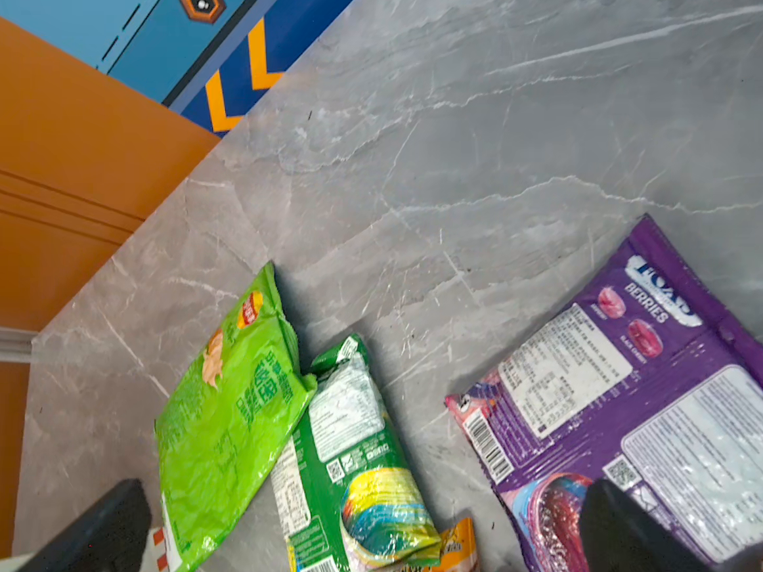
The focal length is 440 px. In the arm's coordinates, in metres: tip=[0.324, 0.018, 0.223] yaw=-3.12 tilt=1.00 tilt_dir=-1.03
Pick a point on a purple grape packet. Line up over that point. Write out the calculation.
Purple grape packet: at (641, 395)
Spot straight below the gripper: (571, 454)
Offset right in the picture ≈ 0.037 m
Offset up in the picture ≈ 0.026 m
Picture right, in the arm's axes = (cos(yaw), sin(yaw)) = (cos(-3.12), sin(-3.12)) = (-1.000, -0.022)
Picture up, in the arm's axes = (-sin(yaw), cos(yaw)) = (0.022, -1.000)
Move = offset right * picture right + offset up * picture up = 0.037 * (-1.000, -0.022) + 0.026 * (0.022, -1.000) = (-0.036, -0.027) m
Goal = tip + move = (0.324, 0.018) + (-0.036, -0.027) = (0.288, -0.009) m
Distance to move = sqrt((-0.036)^2 + (-0.027)^2) = 0.045 m
Lined up to begin with (within 0.02 m)? 0.045 >= 0.02, so no
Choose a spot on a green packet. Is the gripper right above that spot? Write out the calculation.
Green packet: at (357, 526)
Spot straight below the gripper: (571, 454)
Offset right in the picture ≈ -0.147 m
Offset up in the picture ≈ -0.046 m
Picture right, in the arm's axes = (cos(yaw), sin(yaw)) = (cos(-3.12), sin(-3.12)) = (-1.000, -0.022)
Picture up, in the arm's axes = (-sin(yaw), cos(yaw)) = (0.022, -1.000)
Move = offset right * picture right + offset up * picture up = -0.147 * (-1.000, -0.022) + (-0.046) * (0.022, -1.000) = (0.146, 0.049) m
Goal = tip + move = (0.324, 0.018) + (0.146, 0.049) = (0.470, 0.067) m
Distance to move = sqrt(0.146^2 + 0.049^2) = 0.154 m
Lined up (within 0.02 m)? 0.154 >= 0.02, so no
